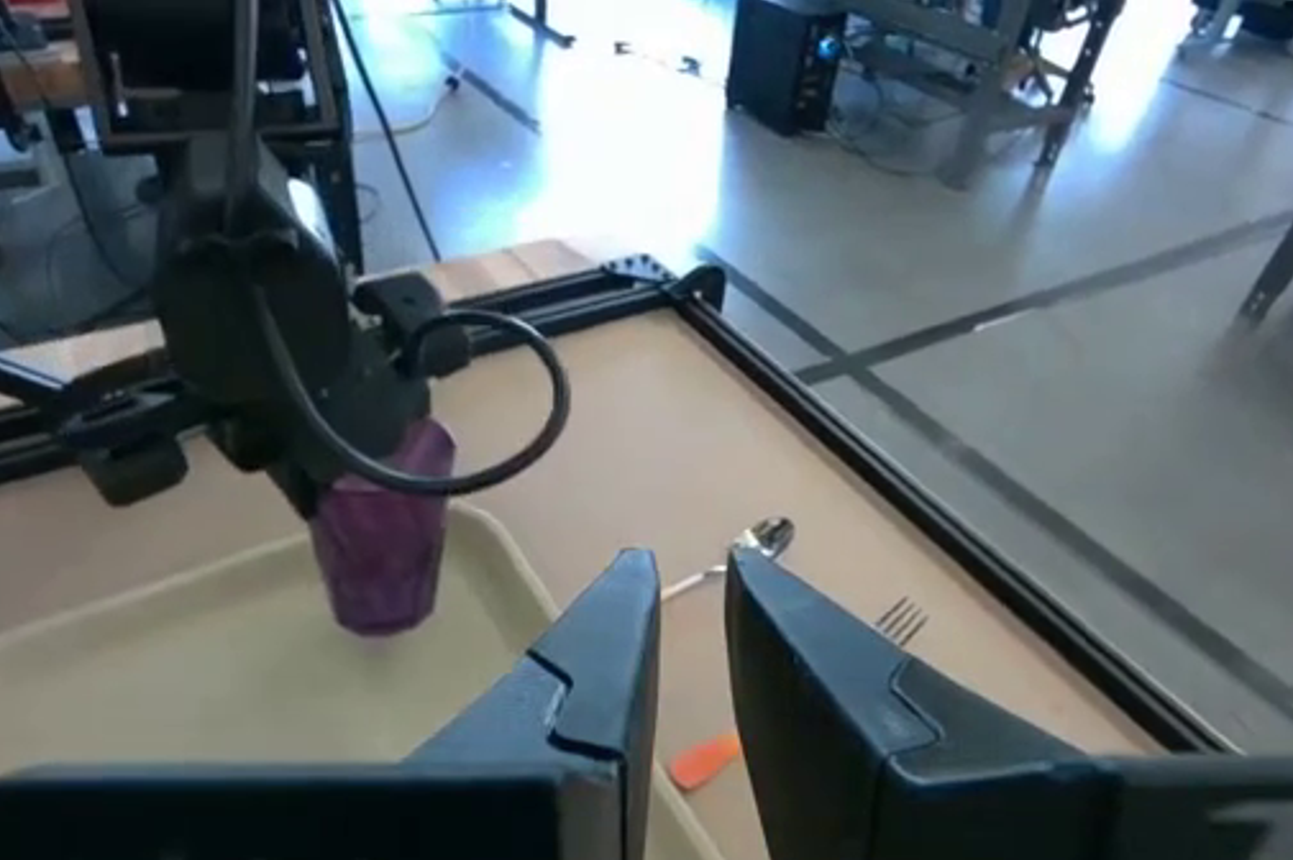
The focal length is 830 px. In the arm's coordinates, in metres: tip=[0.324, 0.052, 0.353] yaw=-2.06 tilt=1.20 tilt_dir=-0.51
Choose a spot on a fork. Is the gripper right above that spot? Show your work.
Fork: pixel (700, 764)
Going straight down, the gripper lands: below the image
Gap right in the image ~ 0.045 m
Gap up in the image ~ 0.186 m
Image right, in the arm's axes = (cos(yaw), sin(yaw)) = (cos(-2.06), sin(-2.06)) = (-0.470, -0.883)
Image up, in the arm's axes = (-sin(yaw), cos(yaw)) = (0.883, -0.470)
Move = gap right * image right + gap up * image up = 0.045 * (-0.470, -0.883) + 0.186 * (0.883, -0.470) = (0.143, -0.127) m
Goal = tip + move = (0.324, 0.052) + (0.143, -0.127) = (0.467, -0.075) m
Distance to move = sqrt(0.143**2 + (-0.127)**2) = 0.191 m
Lined up (within 0.02 m)? 0.191 >= 0.02, so no
